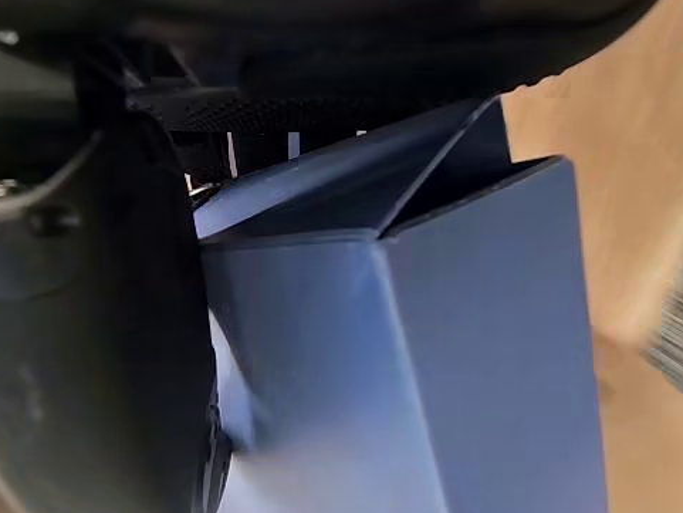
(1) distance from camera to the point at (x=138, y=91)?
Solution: Roughly 6.2 cm.
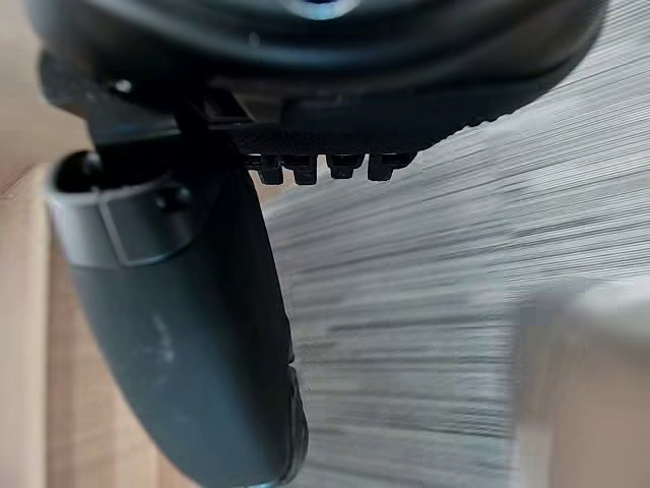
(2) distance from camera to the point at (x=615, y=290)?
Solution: Roughly 45.1 cm.
